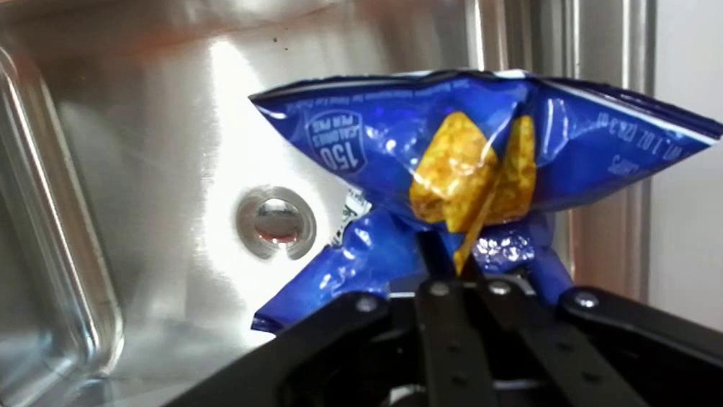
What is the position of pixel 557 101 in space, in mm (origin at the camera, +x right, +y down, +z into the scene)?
(50, -26, 138)

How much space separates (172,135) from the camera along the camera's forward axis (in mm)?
394

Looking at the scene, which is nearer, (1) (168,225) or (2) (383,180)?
(2) (383,180)

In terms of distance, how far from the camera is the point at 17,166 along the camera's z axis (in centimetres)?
39.8

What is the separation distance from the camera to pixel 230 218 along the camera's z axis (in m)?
0.408

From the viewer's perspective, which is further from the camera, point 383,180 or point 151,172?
point 151,172

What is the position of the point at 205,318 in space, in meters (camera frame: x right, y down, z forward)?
(-0.133, 0.098, 0.443)

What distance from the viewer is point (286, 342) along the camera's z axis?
107 mm

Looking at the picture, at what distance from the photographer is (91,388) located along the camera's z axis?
1.410 ft

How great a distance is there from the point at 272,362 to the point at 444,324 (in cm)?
3.5

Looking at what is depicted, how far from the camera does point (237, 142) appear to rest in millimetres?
386

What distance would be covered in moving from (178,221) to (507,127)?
13.27 inches

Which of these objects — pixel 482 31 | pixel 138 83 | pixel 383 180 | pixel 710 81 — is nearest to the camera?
pixel 383 180

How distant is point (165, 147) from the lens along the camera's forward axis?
39.8 cm

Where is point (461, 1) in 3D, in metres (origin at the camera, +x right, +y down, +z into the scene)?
(0.061, -0.123, 0.327)

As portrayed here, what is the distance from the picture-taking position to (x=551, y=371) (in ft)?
0.301

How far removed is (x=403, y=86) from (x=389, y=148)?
18mm

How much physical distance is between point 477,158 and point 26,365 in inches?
16.72

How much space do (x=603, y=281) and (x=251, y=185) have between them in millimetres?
245

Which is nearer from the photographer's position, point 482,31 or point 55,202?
point 482,31

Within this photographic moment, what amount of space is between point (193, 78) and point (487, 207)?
29.7 cm

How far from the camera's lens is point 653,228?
0.276 meters

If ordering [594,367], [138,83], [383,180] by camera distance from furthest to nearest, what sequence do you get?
[138,83], [383,180], [594,367]
